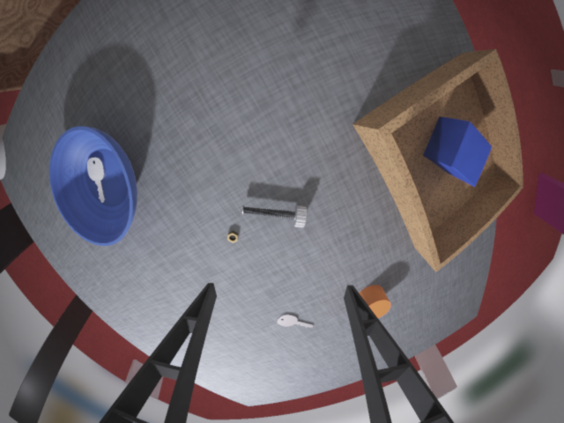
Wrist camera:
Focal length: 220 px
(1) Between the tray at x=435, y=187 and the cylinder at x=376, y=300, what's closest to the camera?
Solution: The tray
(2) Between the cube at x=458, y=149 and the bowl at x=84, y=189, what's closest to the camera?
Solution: The cube
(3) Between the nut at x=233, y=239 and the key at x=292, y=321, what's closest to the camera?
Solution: The nut
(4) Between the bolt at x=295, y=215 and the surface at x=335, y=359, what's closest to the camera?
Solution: The bolt at x=295, y=215
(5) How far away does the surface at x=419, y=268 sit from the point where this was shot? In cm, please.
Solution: About 24.9 centimetres
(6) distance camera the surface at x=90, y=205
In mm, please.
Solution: About 175 millimetres
